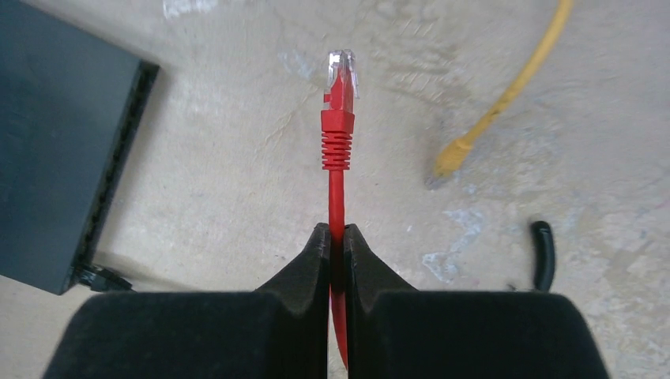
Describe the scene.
A black gripper at the bottom of the view holds a red cable with a clear plug on its end, above a worn, mottled grey surface. A dark box-like device with a row of openings along its edge sits on the left, with a black cable by its lower corner. On the right are a yellow cable with a clear plug and a short curved black piece.
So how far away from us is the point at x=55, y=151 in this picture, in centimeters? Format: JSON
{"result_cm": 20.1}
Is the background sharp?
No, the background is rather soft and blurry.
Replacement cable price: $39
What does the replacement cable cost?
$39
